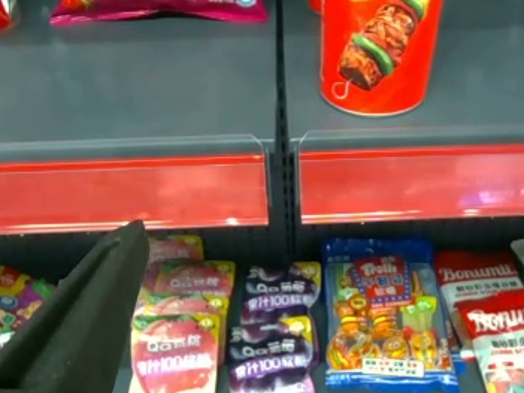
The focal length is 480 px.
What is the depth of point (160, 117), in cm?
27.7
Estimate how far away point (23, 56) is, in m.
0.339
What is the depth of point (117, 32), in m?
0.364
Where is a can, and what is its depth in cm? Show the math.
Pixel: (379, 17)
Endpoints: (322, 48), (434, 51)
Apparent size = √((434 − 322)² + (51 − 48)²) = 112 px
True size ≈ 6.1 cm
Depth = focal length × true size / apparent size = 480 × 6.1 / 112 = 26.1 cm
